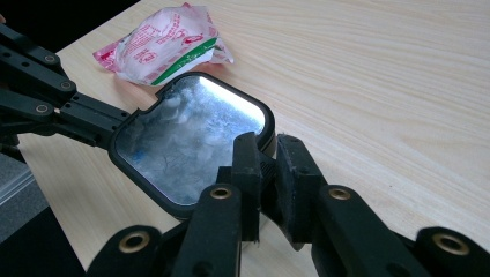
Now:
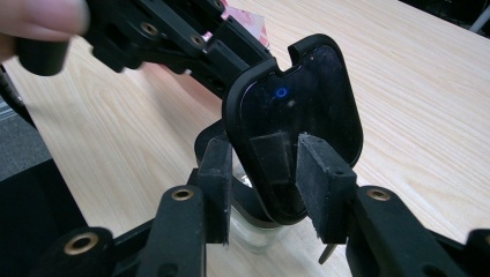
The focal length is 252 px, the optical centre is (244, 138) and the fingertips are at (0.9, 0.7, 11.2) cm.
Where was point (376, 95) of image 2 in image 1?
[356, 52]
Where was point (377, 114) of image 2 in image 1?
[359, 73]
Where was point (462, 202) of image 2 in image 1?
[474, 148]
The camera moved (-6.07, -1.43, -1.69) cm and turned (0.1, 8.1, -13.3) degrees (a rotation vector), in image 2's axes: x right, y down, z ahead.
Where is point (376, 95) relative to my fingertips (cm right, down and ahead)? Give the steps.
Match in image 1: (356, 52)
Lens distortion: small
Corrected for the turn = (356, 52) rotated by (-0.1, -8.1, 13.3) degrees = (331, 80)
Disparity in x = 331 − 376 = -45 px
Pixels from centre = 331 − 244 = 87 px
Depth = (focal length × move right − pixels from centre × move ahead) / disparity = (252 × (-6.07) − 87 × (-1.69)) / (-45) = (-1529.64 − (-147.03)) / (-45) = -1382.61 / (-45) = 30.7 cm
Right of the camera = (x − centre x) × depth / focal length = (376 − 244) × 30.7 / 252 = 16.1 cm
Down from the camera = (y − centre y) × depth / focal length = (95 − 138) × 30.7 / 252 = -5.2 cm
Offset = (right, down, depth) − fingertips = (16.1, -5.2, 30.7) − (0.9, 0.7, 11.2) = (15.2, -5.9, 19.5) cm
Between the fingers? no
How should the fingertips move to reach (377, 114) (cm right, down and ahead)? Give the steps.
Match in image 1: (359, 73)
Lens distortion: small
Corrected for the turn = (359, 73) rotated by (-0.1, -8.1, 13.3) degrees = (329, 100)
Disparity in x = 329 − 377 = -48 px
Pixels from centre = 329 − 244 = 85 px
Depth = (focal length × move right − pixels from centre × move ahead) / disparity = (252 × (-6.07) − 85 × (-1.69)) / (-48) = (-1529.64 − (-143.65)) / (-48) = -1385.99 / (-48) = 28.9 cm
Right of the camera = (x − centre x) × depth / focal length = (377 − 244) × 28.9 / 252 = 15.3 cm
Down from the camera = (y − centre y) × depth / focal length = (114 − 138) × 28.9 / 252 = -2.8 cm
Offset = (right, down, depth) − fingertips = (15.3, -2.8, 28.9) − (0.9, 0.7, 11.2) = (14.4, -3.5, 17.7) cm
Between the fingers? no
